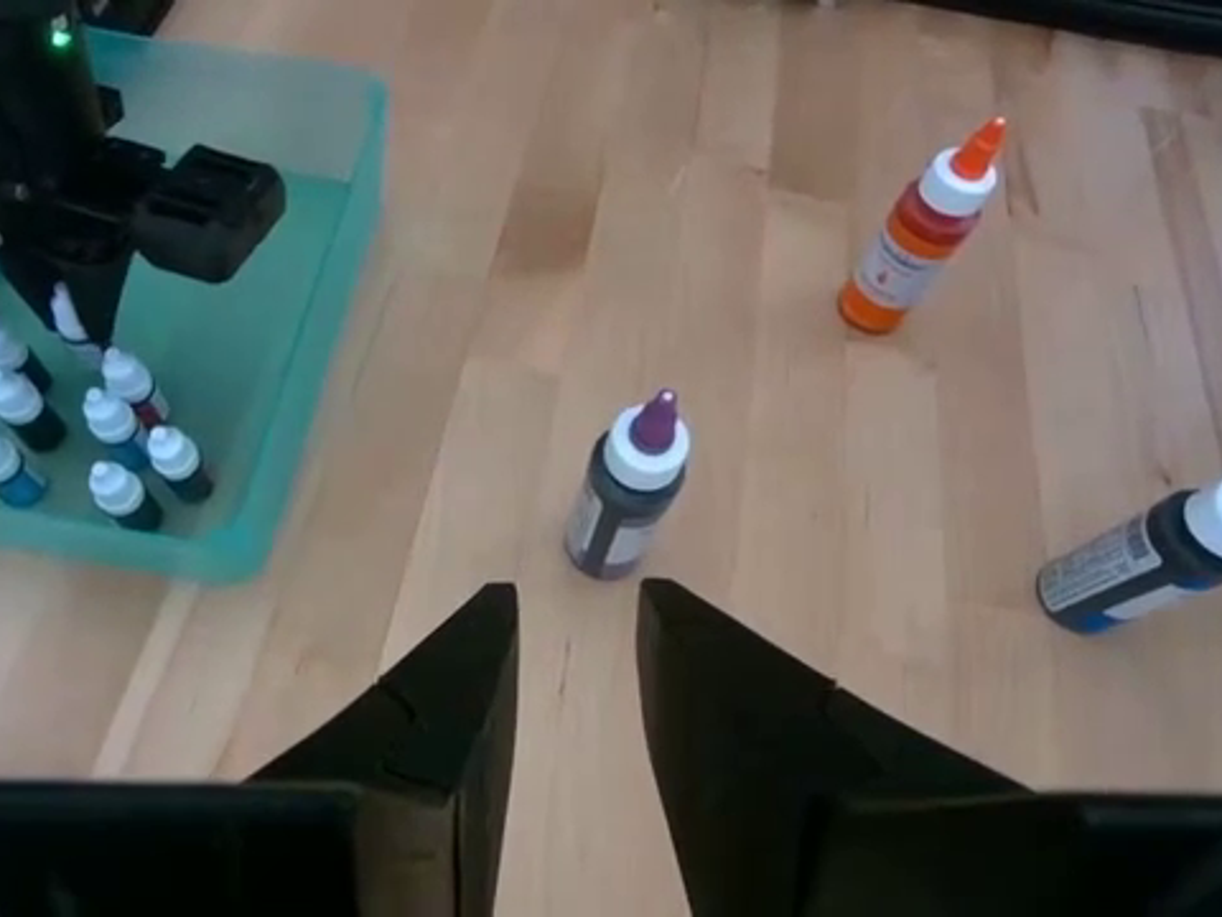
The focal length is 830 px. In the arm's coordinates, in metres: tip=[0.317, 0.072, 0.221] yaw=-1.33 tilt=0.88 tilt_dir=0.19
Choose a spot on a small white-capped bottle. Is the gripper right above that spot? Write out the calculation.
Small white-capped bottle: pixel (131, 383)
Going straight down, the gripper lands at: (497, 824)
Gap right in the picture ≈ -0.158 m
Gap up in the picture ≈ 0.165 m
Picture right, in the arm's axes = (cos(yaw), sin(yaw)) = (cos(-1.33), sin(-1.33)) = (0.238, -0.971)
Picture up, in the arm's axes = (-sin(yaw), cos(yaw)) = (0.971, 0.238)
Move = gap right × picture right + gap up × picture up = -0.158 × (0.238, -0.971) + 0.165 × (0.971, 0.238) = (0.123, 0.193) m
New position = tip + move = (0.317, 0.072) + (0.123, 0.193) = (0.440, 0.265) m
Length of the move = √(0.123² + 0.193²) = 0.229 m
Lined up (within 0.02 m)? 0.229 ≥ 0.02, so no
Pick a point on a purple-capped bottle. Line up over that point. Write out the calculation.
Purple-capped bottle: pixel (640, 454)
Going straight down, the gripper lands at: (497, 824)
Gap right in the picture ≈ 0.043 m
Gap up in the picture ≈ 0.105 m
Picture right, in the arm's axes = (cos(yaw), sin(yaw)) = (cos(-1.33), sin(-1.33)) = (0.238, -0.971)
Picture up, in the arm's axes = (-sin(yaw), cos(yaw)) = (0.971, 0.238)
Move = gap right × picture right + gap up × picture up = 0.043 × (0.238, -0.971) + 0.105 × (0.971, 0.238) = (0.112, -0.017) m
New position = tip + move = (0.317, 0.072) + (0.112, -0.017) = (0.429, 0.055) m
Length of the move = √(0.112² + (-0.017)²) = 0.113 m
Already lined up (within 0.02 m)? 0.113 ≥ 0.02, so no
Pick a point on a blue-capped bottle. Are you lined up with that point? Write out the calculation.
Blue-capped bottle: pixel (1195, 543)
Going straight down, the gripper lands at: (497, 824)
Gap right in the picture ≈ 0.248 m
Gap up in the picture ≈ 0.085 m
Picture right, in the arm's axes = (cos(yaw), sin(yaw)) = (cos(-1.33), sin(-1.33)) = (0.238, -0.971)
Picture up, in the arm's axes = (-sin(yaw), cos(yaw)) = (0.971, 0.238)
Move = gap right × picture right + gap up × picture up = 0.248 × (0.238, -0.971) + 0.085 × (0.971, 0.238) = (0.142, -0.221) m
New position = tip + move = (0.317, 0.072) + (0.142, -0.221) = (0.459, -0.149) m
Length of the move = √(0.142² + (-0.221)²) = 0.263 m
Lined up (within 0.02 m)? 0.263 ≥ 0.02, so no
